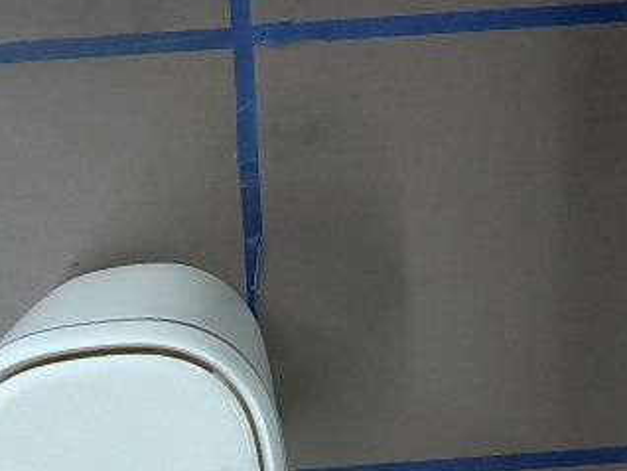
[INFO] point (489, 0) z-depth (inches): 18
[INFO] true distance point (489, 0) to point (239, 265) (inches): 7
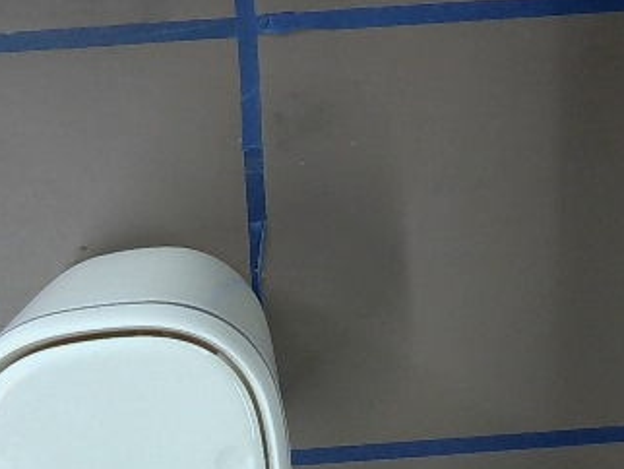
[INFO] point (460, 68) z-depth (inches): 18
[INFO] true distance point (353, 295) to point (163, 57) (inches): 6
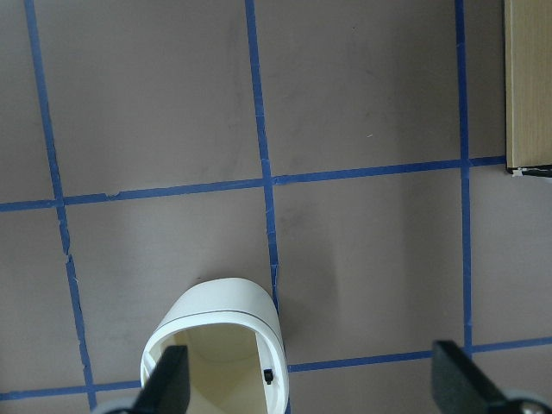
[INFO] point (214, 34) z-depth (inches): 17
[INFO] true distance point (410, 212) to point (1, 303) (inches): 20
